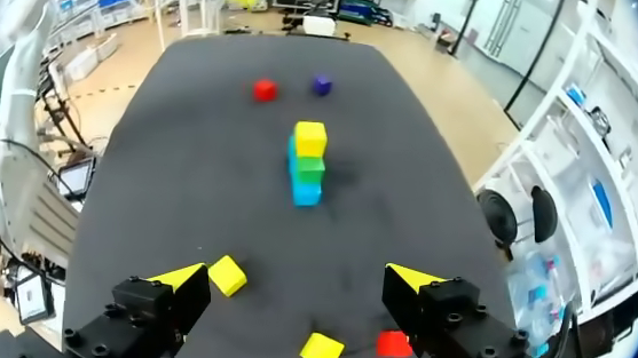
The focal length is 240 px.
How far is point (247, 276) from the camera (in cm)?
25.5
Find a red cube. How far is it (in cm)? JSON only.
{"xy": [393, 345], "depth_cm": 19.8}
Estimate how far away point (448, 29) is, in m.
2.916
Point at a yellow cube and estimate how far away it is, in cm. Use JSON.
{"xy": [322, 350], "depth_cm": 19.2}
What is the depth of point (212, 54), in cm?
54.3
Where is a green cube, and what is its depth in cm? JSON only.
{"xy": [309, 167], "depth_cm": 28.4}
